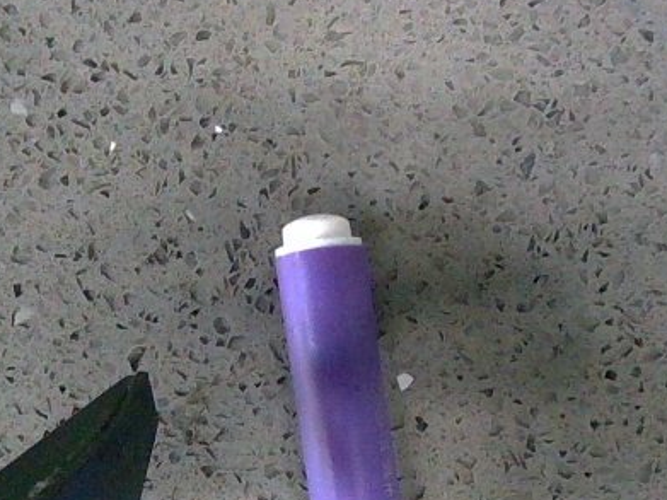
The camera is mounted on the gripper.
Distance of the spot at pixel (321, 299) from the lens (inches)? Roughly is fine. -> 5 in
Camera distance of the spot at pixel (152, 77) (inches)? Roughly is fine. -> 5 in
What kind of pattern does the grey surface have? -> Dark and light speckles
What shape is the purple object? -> It is long and narrow, like a tube or stick.
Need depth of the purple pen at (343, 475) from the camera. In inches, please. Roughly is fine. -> 5 in
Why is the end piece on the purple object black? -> The end piece on the purple object is actually white, not black.
